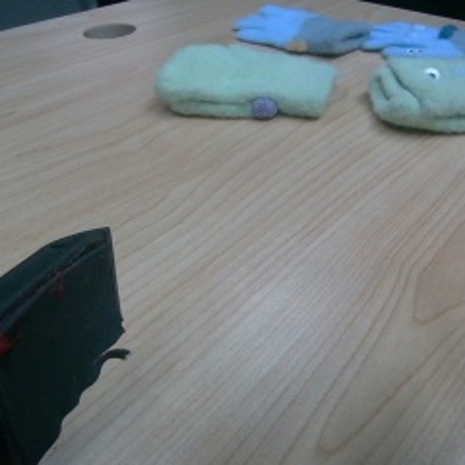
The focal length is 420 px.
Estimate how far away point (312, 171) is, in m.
0.224
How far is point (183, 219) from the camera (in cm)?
19.4
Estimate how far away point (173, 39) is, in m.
0.388
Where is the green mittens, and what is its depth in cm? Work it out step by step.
Pixel: (248, 82)
Edge pixels: (155, 81), (334, 81)
Apparent size = 334 - 155 = 179 px
Actual size: about 11.3 cm
Depth = focal length * actual size / apparent size = 420 * 11.3 / 179 = 26.5 cm
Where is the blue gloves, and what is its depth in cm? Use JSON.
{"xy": [303, 30], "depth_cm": 36.7}
